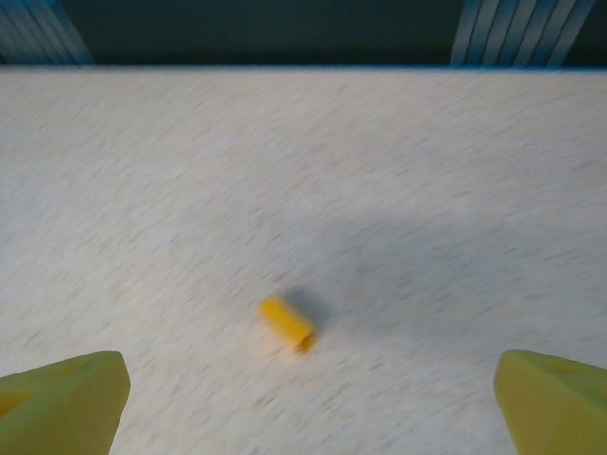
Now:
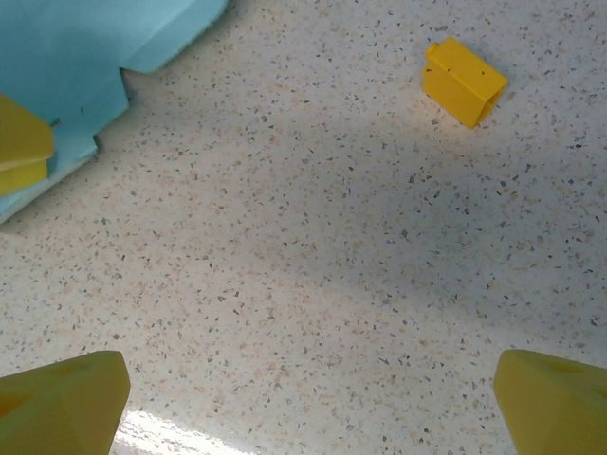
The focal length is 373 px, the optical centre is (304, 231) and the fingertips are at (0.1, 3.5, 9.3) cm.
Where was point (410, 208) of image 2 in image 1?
[257, 429]
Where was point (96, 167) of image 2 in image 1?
out of view
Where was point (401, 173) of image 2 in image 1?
[250, 398]
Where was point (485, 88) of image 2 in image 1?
[300, 332]
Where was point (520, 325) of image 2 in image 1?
out of view
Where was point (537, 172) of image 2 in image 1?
[350, 390]
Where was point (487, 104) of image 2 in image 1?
[304, 342]
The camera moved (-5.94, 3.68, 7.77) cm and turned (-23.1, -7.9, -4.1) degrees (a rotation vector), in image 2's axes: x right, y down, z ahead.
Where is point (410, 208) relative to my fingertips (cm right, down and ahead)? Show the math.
In image 1: (257, 429)
Lens distortion: small
Without the rotation = (257, 429) rotated by (23.1, 7.9, 4.1) degrees = (304, 260)
Shift in x = 304 - 410 = -106 px
Pixels from centre = 304 - 304 = 0 px
Depth = (focal length * move right - pixels from centre * move ahead) / shift = (373 * (-5.94) - 0 * 7.77) / (-106) = (-2215.62 - 0) / (-106) = -2215.62 / (-106) = 20.9 cm
Right of the camera = (x - centre x) * depth / focal length = (410 - 304) * 20.9 / 373 = 5.9 cm
Down from the camera = (y - centre y) * depth / focal length = (208 - 231) * 20.9 / 373 = -1.3 cm
Offset = (right, down, depth) - fingertips = (5.9, -1.3, 20.9) - (0.1, 3.5, 9.3) = (5.8, -4.8, 11.6) cm
Between the fingers? no
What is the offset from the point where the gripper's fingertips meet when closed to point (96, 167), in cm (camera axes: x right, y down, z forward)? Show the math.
In image 1: out of view, so can't triangulate
Depth by eye: about 25.1 cm
Right of the camera: about -14.2 cm
Down from the camera: about -4.4 cm
Offset = (right, down, depth) - fingertips = (-14.2, -4.4, 25.1) - (0.1, 3.5, 9.3) = (-14.3, -7.9, 15.8) cm
Between the fingers? no
